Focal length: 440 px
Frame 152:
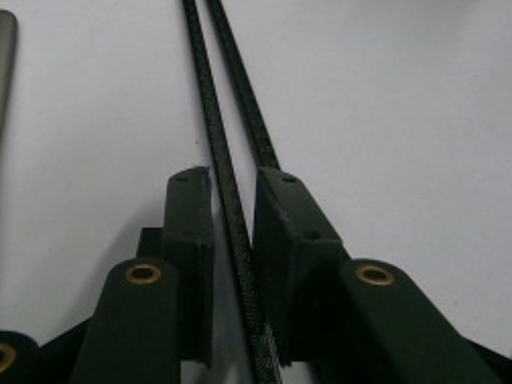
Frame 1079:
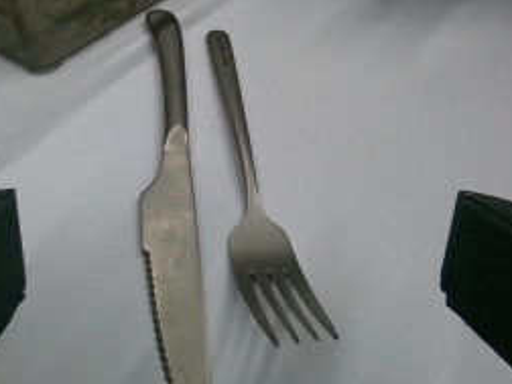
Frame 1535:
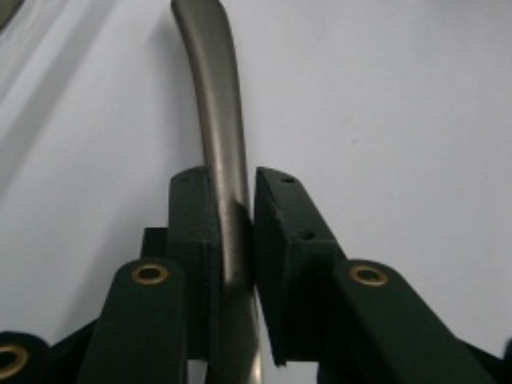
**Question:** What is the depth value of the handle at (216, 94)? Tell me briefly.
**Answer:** About 11.7 cm.

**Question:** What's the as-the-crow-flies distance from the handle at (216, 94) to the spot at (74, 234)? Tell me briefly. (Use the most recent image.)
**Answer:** Best guess: 5.6 cm.

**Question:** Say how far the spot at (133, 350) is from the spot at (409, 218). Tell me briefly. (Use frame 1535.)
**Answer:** Estimated: 11.2 cm.

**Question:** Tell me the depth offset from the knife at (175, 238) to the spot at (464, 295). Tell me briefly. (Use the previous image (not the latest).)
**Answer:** Estimated -7.0 cm.

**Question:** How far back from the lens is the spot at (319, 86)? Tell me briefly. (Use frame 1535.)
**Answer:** Maybe 16.3 cm.

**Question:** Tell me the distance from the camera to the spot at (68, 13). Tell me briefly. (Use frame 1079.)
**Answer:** Approximately 20.2 cm.

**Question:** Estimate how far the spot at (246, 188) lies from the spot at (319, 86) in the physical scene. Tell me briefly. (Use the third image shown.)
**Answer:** Approximately 7.1 cm.

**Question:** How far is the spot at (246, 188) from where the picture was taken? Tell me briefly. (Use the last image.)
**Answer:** Somewhere near 10.8 cm.

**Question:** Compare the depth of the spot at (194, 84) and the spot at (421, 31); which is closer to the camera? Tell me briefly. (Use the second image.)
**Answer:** The spot at (194, 84), it seems.

